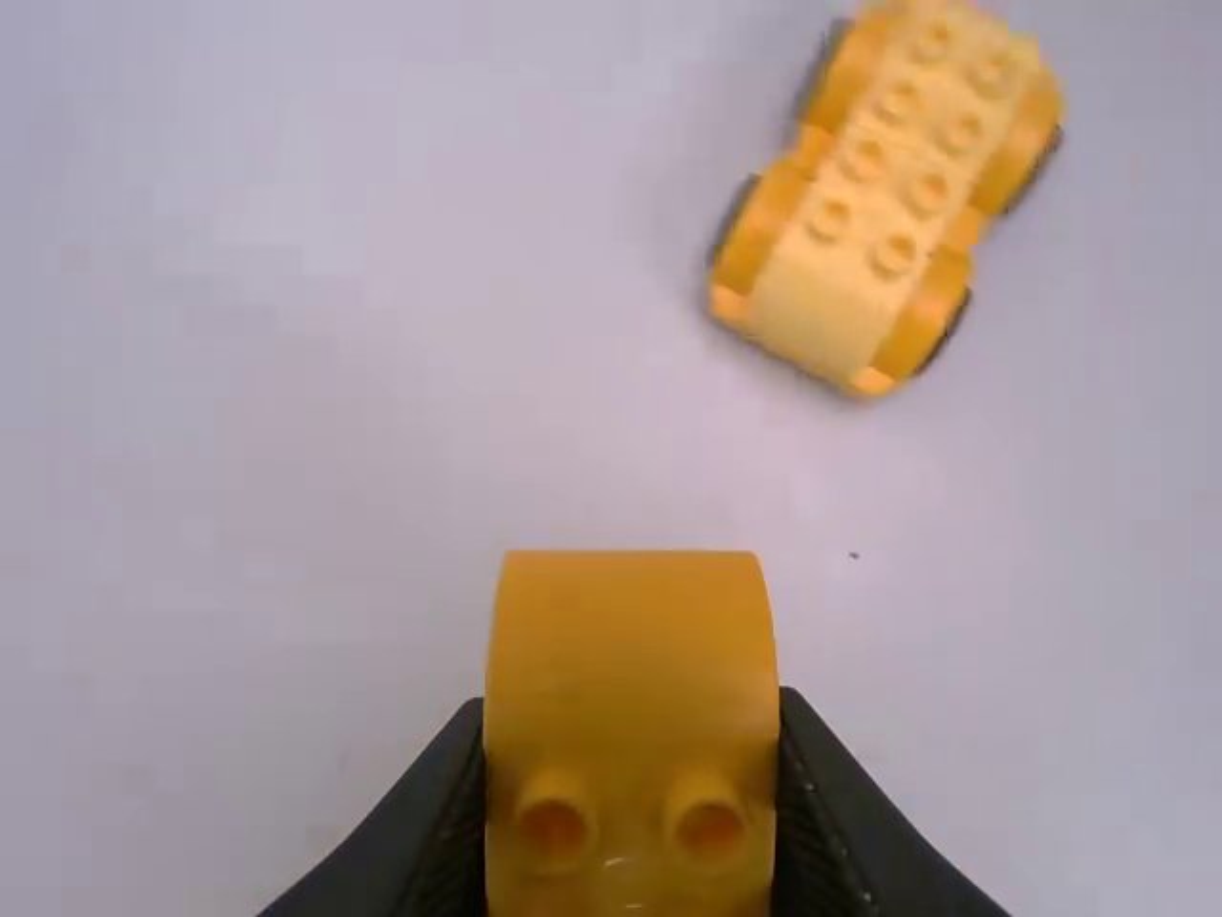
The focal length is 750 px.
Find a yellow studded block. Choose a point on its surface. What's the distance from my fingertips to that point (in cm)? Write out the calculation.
Where the fingertips would meet: at (631, 736), depth ≈ 9.5 cm
Yellow studded block: at (634, 692), depth ≈ 8.3 cm
Forward = object depth - fingertip depth = 8.3 - 9.5 = -1.2 cm
Right of the fingertips ≈ 0.0 cm
Down from the fingertips ≈ -0.9 cm
Distance = sqrt(forward^2 + right^2 + down^2) = sqrt((-1.2)^2 + 0.0^2 + (-0.9)^2) = 1.5 cm
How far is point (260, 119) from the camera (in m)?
0.214
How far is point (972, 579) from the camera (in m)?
0.195
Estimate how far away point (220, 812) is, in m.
0.197
